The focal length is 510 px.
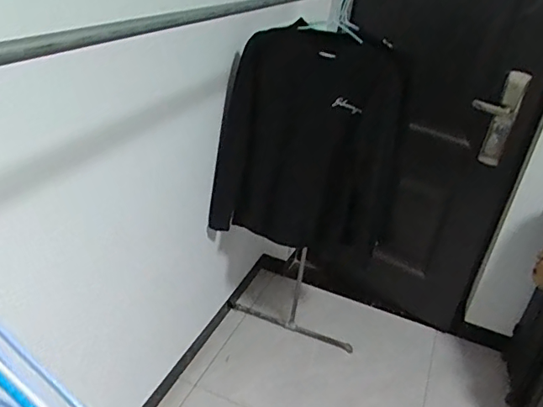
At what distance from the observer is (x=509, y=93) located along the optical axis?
1957 millimetres

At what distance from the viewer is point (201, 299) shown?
7.016 ft

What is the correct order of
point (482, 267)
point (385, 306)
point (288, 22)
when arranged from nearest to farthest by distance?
point (288, 22)
point (482, 267)
point (385, 306)

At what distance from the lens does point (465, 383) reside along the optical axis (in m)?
2.008

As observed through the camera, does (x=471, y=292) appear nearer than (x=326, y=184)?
No

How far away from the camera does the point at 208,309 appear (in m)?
2.141

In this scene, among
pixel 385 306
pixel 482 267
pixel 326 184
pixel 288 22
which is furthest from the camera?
pixel 385 306

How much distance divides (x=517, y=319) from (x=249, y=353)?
113.7 cm

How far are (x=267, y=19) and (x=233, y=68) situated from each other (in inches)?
7.19

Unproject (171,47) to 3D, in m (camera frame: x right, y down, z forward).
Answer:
(-0.338, -0.525, 1.703)

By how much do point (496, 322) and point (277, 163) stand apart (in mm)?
1208

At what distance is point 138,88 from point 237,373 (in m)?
1.196

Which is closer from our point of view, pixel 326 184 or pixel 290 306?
pixel 326 184

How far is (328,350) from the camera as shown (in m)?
2.126

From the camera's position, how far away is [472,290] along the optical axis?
2.137 m

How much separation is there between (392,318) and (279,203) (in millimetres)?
871

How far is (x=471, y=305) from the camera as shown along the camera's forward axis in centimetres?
218.0

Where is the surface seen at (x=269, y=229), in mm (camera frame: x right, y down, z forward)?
(-8, 97, 1922)

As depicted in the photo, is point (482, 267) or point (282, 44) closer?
point (282, 44)

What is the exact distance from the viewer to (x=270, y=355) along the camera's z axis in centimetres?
213.9

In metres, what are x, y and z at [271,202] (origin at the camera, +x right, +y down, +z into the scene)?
(-0.002, -0.005, 1.878)

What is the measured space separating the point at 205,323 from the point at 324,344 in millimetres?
511

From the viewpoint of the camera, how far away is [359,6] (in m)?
2.712
